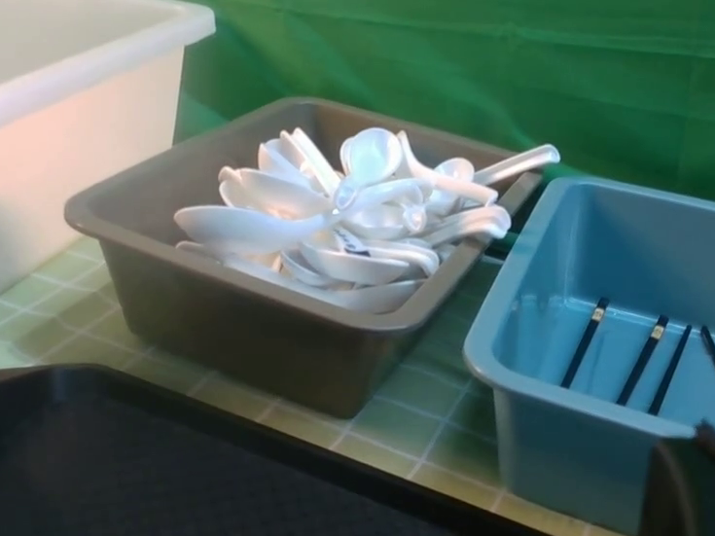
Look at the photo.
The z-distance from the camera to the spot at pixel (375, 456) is 0.503 metres.
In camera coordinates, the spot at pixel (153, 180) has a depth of 0.594 metres.
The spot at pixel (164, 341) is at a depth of 0.568 metres.
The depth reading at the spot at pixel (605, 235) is 0.633 metres.
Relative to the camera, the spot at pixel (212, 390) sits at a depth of 0.544 metres.
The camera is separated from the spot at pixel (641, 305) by 0.648 metres.
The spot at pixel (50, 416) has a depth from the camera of 0.506 metres.
